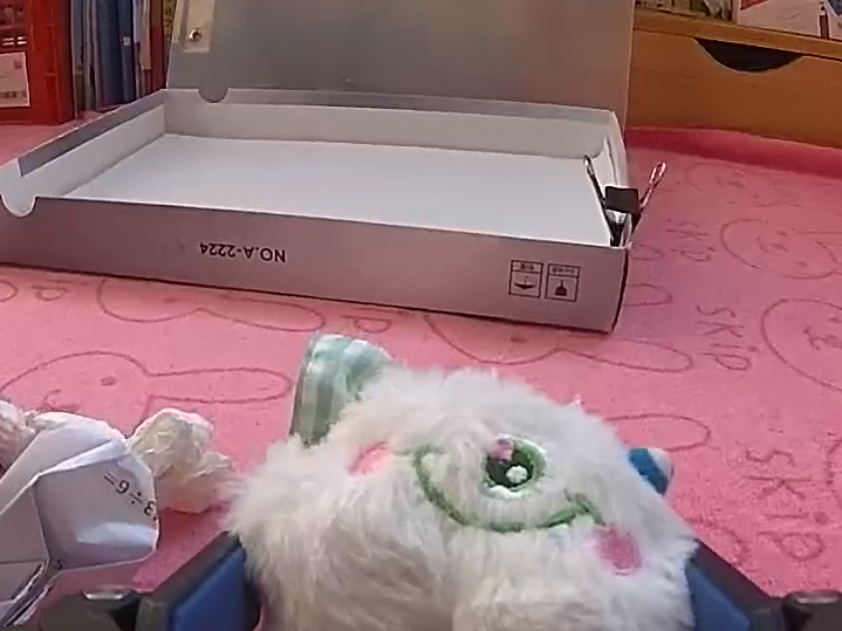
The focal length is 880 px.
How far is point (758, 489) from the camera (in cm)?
25.1
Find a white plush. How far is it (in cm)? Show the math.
Pixel: (470, 547)
Edges: (249, 566), (696, 545)
Apparent size = sqrt((696 - 249)^2 + (566 - 545)^2) = 447 px
True size: about 6.6 cm
Depth = focal length * true size / apparent size = 880 * 6.6 / 447 = 13.0 cm
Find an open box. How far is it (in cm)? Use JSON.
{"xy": [295, 227], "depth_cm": 33.1}
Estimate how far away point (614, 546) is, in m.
0.12
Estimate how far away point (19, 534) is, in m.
0.17
